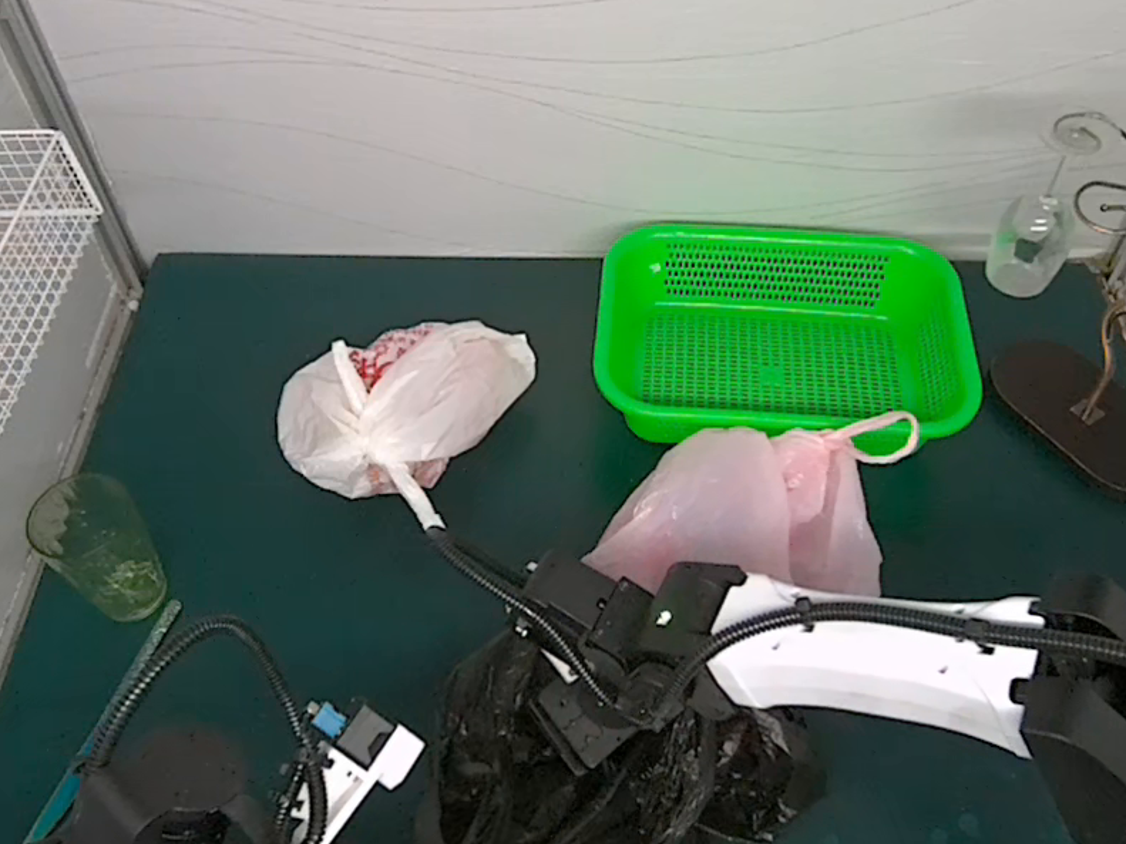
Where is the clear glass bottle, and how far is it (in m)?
(1032, 244), 0.983 m
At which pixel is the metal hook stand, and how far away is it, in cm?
(1042, 392), 109.7 cm
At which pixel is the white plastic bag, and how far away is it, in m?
(380, 416), 0.951 m
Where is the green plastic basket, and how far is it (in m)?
(701, 326), 1.181 m
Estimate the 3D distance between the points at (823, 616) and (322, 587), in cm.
55.1
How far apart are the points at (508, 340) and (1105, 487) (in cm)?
61.3
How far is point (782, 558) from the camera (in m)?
0.88
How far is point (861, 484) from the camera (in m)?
0.93
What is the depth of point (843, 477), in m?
0.92
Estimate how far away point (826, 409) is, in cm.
110.4
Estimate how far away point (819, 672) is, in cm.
54.8
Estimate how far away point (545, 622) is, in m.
0.66
